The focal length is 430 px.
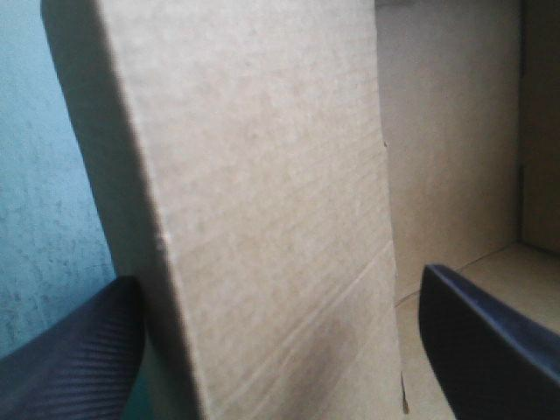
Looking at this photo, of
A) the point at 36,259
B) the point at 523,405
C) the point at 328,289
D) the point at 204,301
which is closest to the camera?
the point at 523,405

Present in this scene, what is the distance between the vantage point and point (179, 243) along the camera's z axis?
3.85 inches

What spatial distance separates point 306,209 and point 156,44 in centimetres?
6.9

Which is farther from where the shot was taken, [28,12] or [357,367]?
[28,12]

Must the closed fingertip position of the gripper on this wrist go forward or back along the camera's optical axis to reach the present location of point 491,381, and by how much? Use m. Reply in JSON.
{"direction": "back", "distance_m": 0.035}

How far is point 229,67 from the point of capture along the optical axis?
0.109 m

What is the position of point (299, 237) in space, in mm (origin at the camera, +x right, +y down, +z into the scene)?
(7, 15, 135)

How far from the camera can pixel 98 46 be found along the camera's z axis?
89 millimetres

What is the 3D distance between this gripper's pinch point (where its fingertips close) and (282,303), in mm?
9

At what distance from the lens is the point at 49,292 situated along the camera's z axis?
319 mm

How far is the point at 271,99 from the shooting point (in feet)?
0.401

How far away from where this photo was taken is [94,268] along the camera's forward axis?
339 millimetres

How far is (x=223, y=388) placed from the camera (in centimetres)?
11.0

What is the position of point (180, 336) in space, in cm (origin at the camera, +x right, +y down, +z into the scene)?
(-2.2, 3.5, 10.2)

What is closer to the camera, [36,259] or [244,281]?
[244,281]

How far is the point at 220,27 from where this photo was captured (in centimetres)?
10.6

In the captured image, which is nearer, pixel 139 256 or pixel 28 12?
pixel 139 256

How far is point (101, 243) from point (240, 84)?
0.916 feet

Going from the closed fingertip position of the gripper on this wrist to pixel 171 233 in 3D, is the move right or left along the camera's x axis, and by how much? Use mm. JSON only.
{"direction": "left", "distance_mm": 25}

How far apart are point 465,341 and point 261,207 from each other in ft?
0.192

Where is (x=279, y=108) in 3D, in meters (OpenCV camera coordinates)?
(0.001, -0.023, 0.125)

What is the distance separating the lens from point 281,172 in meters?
0.126

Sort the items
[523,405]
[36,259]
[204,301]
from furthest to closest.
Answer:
[36,259] → [204,301] → [523,405]

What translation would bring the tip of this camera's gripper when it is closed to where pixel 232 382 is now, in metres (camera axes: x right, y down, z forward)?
(-0.013, 0.019, -0.008)

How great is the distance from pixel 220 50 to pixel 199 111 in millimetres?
17
